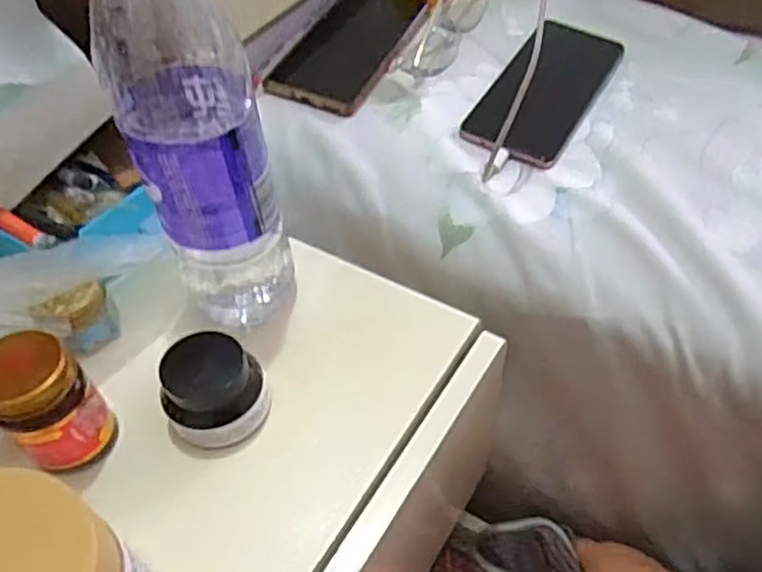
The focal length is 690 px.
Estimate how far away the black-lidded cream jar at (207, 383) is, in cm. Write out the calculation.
Edges: (214, 331), (214, 450)
Physical size parallel to the image plane ≈ 6.3 cm
Apparent size = 450 − 331 = 119 px
Depth = focal length × physical size ÷ apparent size = 690 × 6.3 ÷ 119 = 36.5 cm
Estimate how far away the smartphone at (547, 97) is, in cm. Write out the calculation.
Edges: (593, 33), (513, 159)
Physical size parallel to the image plane ≈ 11.5 cm
Apparent size = √((593 − 513)² + (159 − 33)²) = 149 px
Depth = focal length × physical size ÷ apparent size = 690 × 11.5 ÷ 149 = 53.3 cm
